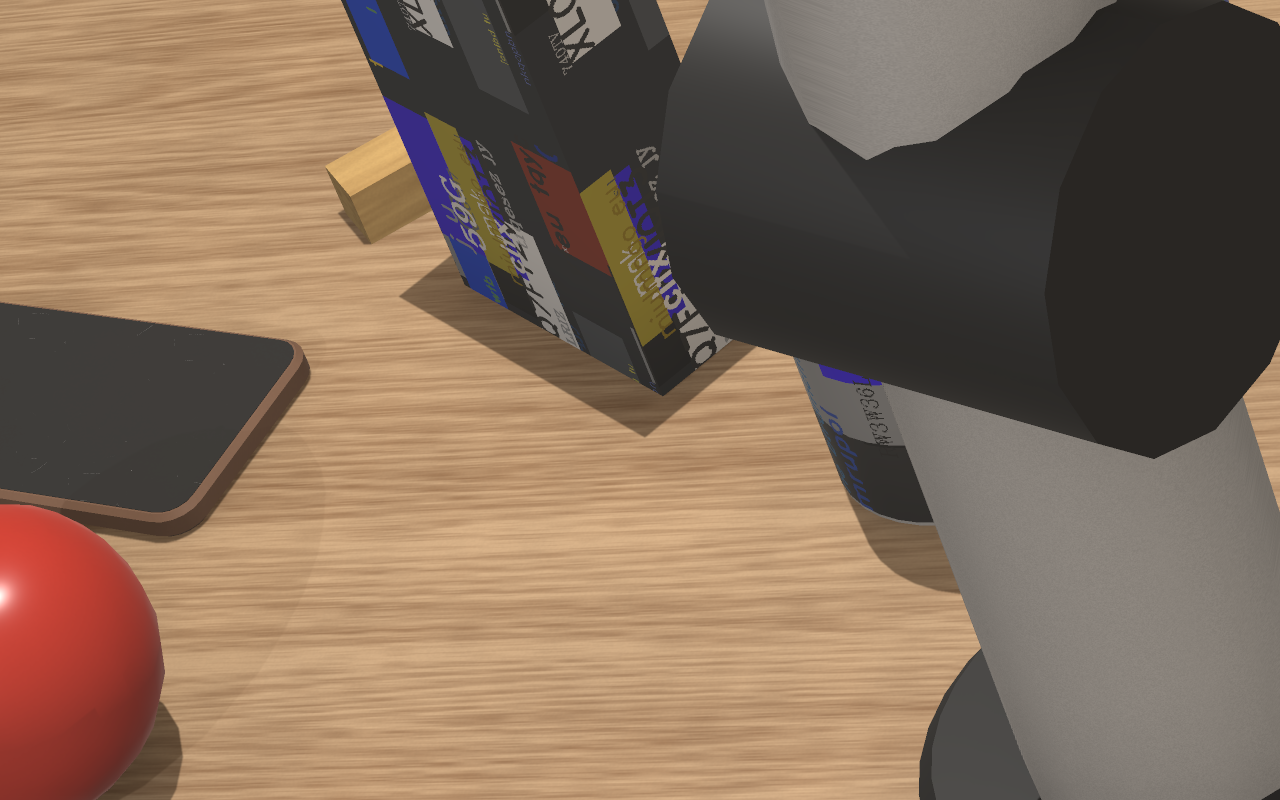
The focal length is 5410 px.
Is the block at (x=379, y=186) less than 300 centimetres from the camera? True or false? true
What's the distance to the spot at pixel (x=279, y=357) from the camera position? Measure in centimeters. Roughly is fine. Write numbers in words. one hundred forty-two centimetres
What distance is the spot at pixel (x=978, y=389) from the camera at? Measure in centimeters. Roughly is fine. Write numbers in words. one hundred five centimetres
